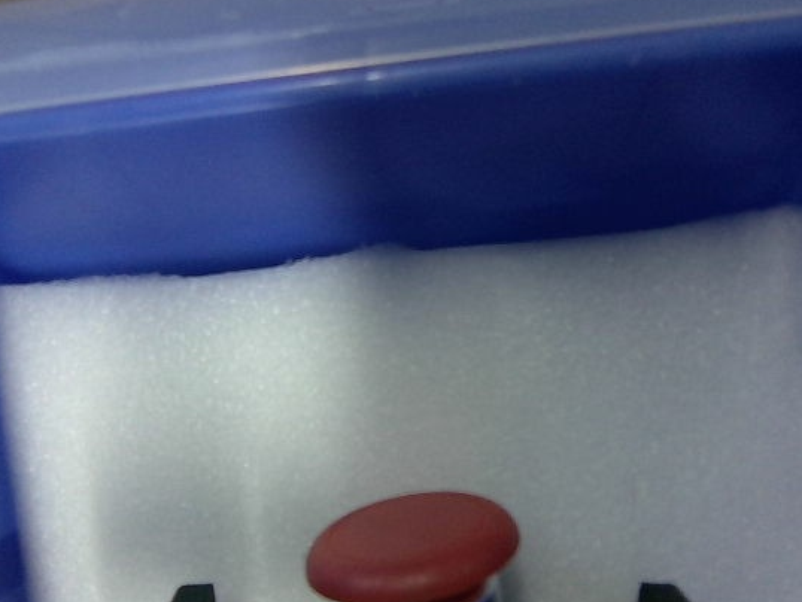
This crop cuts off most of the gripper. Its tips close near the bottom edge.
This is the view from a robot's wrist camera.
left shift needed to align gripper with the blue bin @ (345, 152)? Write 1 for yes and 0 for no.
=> 1
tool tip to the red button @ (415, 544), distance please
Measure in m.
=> 0.051 meters
